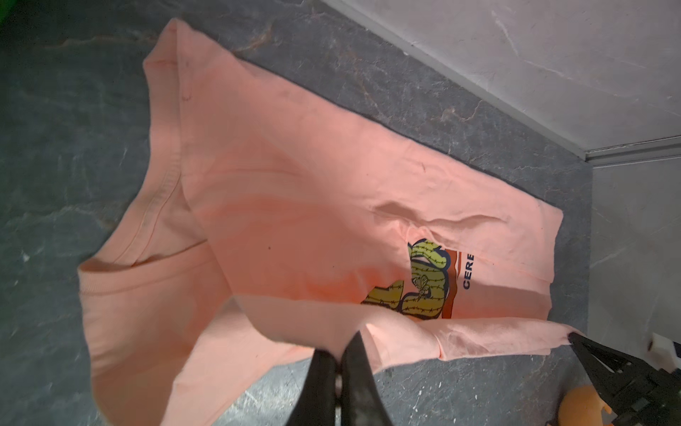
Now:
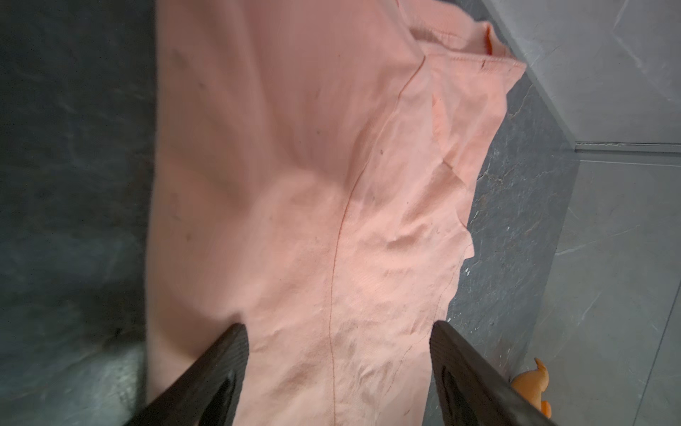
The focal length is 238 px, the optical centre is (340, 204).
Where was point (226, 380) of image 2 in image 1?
on the gripper
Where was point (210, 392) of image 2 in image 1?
on the gripper
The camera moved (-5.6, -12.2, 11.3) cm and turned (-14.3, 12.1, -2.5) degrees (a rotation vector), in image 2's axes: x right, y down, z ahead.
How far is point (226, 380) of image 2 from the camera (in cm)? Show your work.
Match in image 1: it moves with the camera, so can't triangulate
Depth by eye ~ 8.0 cm
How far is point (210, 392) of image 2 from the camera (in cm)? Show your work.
Match in image 1: it moves with the camera, so can't triangulate
Depth by eye ~ 7.0 cm
